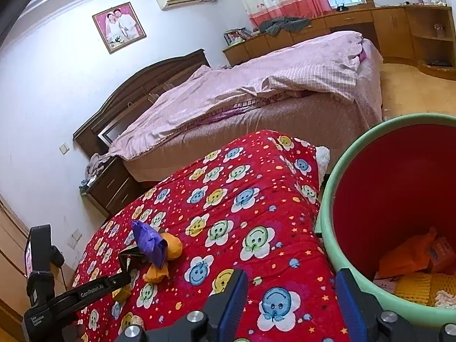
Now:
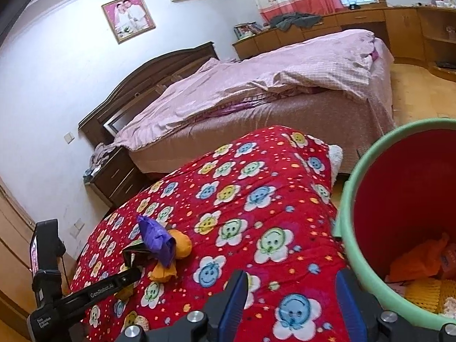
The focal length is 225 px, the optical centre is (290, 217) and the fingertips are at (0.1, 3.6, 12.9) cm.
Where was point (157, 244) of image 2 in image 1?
[150, 246]
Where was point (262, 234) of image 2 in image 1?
[247, 233]
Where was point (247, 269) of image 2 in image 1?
[233, 267]
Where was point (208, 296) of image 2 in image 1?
[198, 293]
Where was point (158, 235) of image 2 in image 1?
[150, 238]
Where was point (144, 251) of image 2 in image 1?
[138, 254]
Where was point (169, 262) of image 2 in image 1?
[161, 263]
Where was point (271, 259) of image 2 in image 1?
[255, 256]
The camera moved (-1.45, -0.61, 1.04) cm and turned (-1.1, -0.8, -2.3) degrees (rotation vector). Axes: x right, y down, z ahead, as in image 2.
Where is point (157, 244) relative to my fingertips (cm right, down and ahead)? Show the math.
Match in image 1: (150, 246)
Lens distortion: too large to triangulate
Depth by eye ≈ 20.7 cm
Right of the camera ≈ -14.1 cm
Down from the camera ≈ 2.9 cm
Offset = (right, down, depth) - fingertips = (-14.1, 2.9, 20.7) - (0.1, 3.6, 12.9) = (-14.2, -0.7, 7.8) cm
Would the fingertips close on that exact spot? no
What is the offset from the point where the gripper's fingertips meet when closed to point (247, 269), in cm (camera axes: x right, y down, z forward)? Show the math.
Match in image 1: (233, 267)
Lens distortion: too large to triangulate
Depth by eye ≈ 20.0 cm
Right of the camera ≈ -3.9 cm
Down from the camera ≈ 4.8 cm
Offset = (right, down, depth) - fingertips = (-3.9, 4.8, 20.0) - (0.1, 3.6, 12.9) = (-4.0, 1.2, 7.1) cm
Would the fingertips close on that exact spot? no
